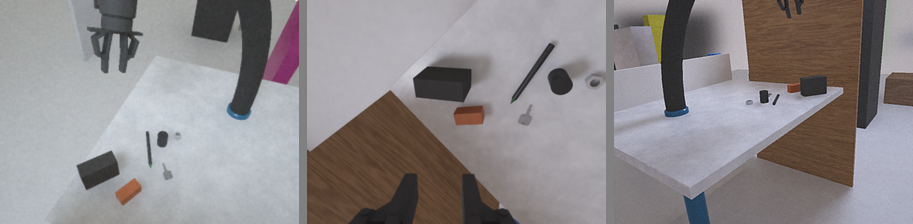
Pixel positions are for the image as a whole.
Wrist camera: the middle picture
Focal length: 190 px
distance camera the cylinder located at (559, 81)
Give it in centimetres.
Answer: 34.7 cm
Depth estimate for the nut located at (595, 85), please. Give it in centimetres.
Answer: 37.0 cm
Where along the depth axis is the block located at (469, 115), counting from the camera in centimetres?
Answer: 45.1 cm
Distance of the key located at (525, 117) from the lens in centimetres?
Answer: 44.9 cm
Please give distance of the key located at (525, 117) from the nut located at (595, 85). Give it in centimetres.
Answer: 14.6 cm
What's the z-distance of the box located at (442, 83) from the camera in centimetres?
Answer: 37.7 cm
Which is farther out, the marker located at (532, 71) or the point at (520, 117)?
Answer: the point at (520, 117)
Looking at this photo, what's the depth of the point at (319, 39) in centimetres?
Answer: 133.6 cm
